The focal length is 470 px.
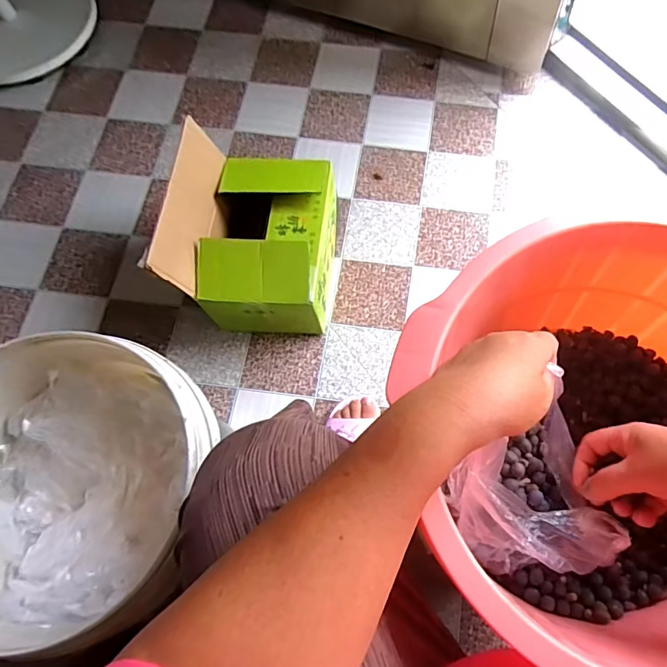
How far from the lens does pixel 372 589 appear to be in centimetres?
24.9

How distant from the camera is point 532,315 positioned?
19.19 inches

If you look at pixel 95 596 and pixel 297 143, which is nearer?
pixel 95 596

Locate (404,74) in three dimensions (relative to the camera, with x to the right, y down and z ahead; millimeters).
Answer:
(166, -568, 1095)

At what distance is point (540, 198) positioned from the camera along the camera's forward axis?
0.939m

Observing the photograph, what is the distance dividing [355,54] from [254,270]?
653mm

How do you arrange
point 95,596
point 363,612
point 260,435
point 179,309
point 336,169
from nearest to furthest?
point 363,612, point 260,435, point 95,596, point 179,309, point 336,169

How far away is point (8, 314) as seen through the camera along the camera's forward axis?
0.971 metres

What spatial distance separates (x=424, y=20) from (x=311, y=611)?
1296 millimetres

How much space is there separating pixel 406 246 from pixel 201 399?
0.550m

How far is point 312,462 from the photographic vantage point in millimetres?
339

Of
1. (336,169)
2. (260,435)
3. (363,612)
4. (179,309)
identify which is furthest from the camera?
(336,169)

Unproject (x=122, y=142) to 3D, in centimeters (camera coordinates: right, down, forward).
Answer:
(-43.0, -39.1, 110.6)

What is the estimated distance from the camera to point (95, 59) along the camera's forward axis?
1.198 m

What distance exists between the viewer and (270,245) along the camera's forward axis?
783 mm

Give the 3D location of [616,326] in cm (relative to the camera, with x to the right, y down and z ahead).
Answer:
(31.4, -0.8, 48.9)

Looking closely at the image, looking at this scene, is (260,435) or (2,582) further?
(2,582)

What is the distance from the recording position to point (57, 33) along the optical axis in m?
1.225

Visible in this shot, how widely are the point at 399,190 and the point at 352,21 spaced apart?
0.485 m

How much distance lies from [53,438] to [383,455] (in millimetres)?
489

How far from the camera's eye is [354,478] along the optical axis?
0.265 m

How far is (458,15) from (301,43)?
14.39 inches

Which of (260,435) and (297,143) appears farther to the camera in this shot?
(297,143)
